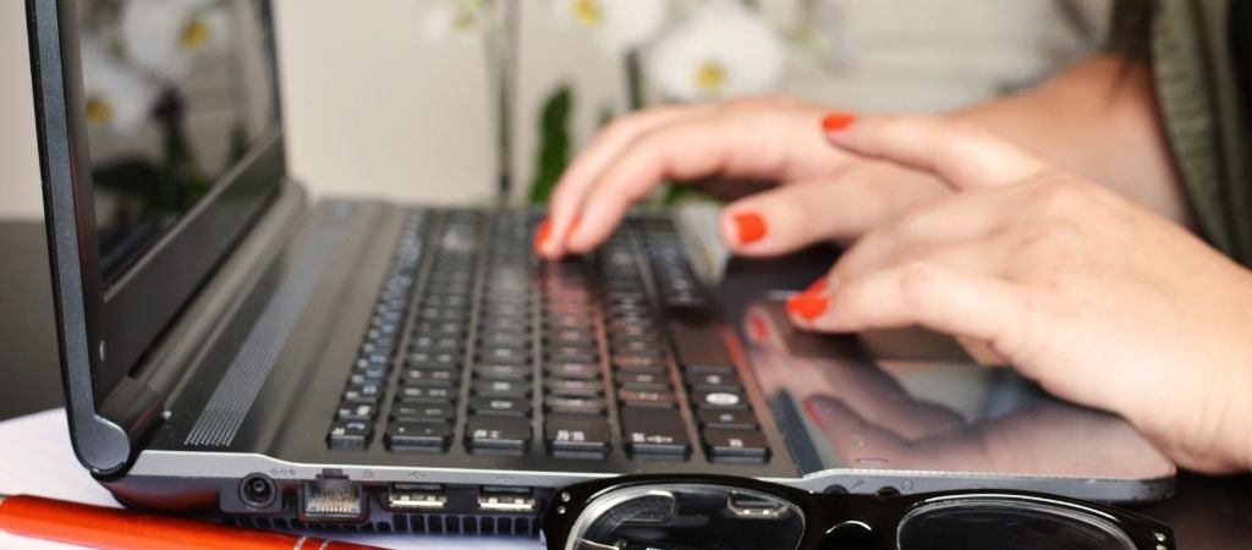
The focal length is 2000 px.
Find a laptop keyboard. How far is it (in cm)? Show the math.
Pixel: (544, 348)
Endpoints: (368, 334), (732, 367)
Apparent size = √((732 − 368)² + (367 − 334)²) = 365 px
True size ≈ 10.5 cm
Distance from the camera = focal length × true size ÷ apparent size = 2000 × 10.5 ÷ 365 = 57.5 cm
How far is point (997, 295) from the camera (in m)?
0.558
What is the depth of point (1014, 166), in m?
0.624
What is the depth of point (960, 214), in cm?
60.6
